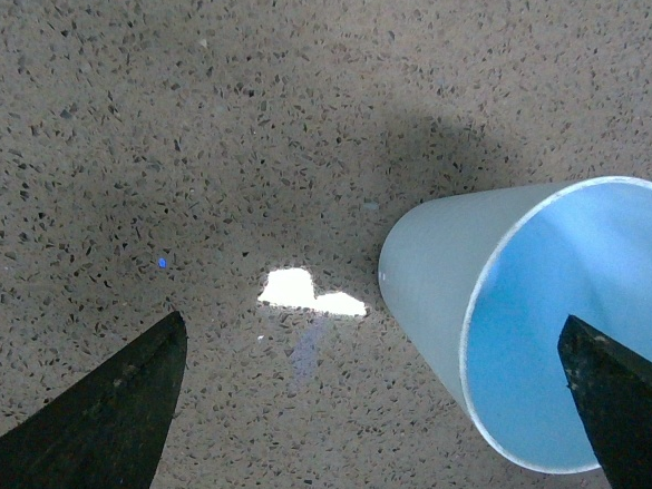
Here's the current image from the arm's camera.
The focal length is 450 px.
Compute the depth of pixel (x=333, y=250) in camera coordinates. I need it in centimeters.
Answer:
17 cm
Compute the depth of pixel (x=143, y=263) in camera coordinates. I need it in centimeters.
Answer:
16 cm
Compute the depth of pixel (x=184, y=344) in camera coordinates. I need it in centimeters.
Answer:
10 cm
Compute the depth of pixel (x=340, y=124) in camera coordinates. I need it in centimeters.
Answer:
17 cm
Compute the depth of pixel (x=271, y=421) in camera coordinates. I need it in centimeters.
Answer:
18 cm
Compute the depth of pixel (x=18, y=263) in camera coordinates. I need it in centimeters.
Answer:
15 cm
